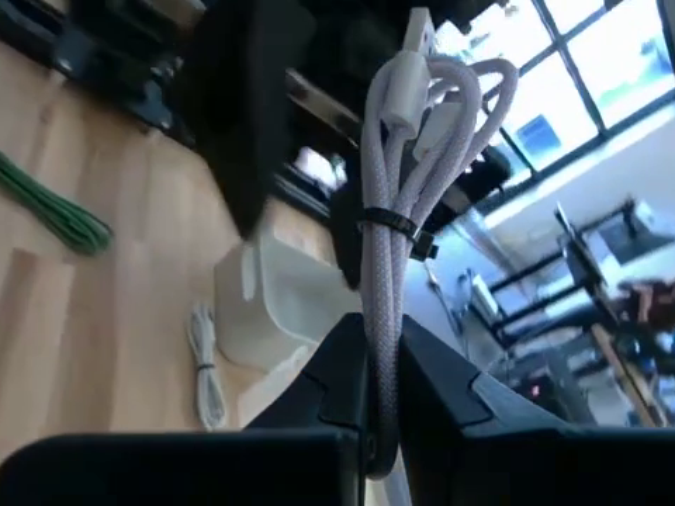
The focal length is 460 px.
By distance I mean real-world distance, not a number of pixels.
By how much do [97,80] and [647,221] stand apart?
349.8cm

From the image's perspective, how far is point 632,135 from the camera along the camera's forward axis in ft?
13.95

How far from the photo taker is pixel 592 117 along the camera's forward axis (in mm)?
4421

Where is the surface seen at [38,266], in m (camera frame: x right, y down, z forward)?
(-0.226, 0.010, 0.343)

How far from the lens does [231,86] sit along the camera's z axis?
15.3 cm

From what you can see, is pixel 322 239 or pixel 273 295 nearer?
pixel 273 295

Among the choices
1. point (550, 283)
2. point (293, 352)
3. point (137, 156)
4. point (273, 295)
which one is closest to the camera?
point (293, 352)

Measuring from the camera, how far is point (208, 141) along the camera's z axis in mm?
155

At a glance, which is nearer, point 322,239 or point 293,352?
point 293,352

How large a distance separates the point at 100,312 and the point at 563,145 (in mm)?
5089

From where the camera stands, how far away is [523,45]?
411.6 cm

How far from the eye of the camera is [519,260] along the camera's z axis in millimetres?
4397

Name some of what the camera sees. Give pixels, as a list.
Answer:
- bundled pale grey USB cable [408, 183]

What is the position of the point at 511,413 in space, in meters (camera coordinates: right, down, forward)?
(0.023, 0.022, 0.061)

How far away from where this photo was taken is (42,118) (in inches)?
16.37

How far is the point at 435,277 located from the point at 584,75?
2547mm

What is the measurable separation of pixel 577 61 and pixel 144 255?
4.76 meters

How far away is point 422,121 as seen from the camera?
10.8cm
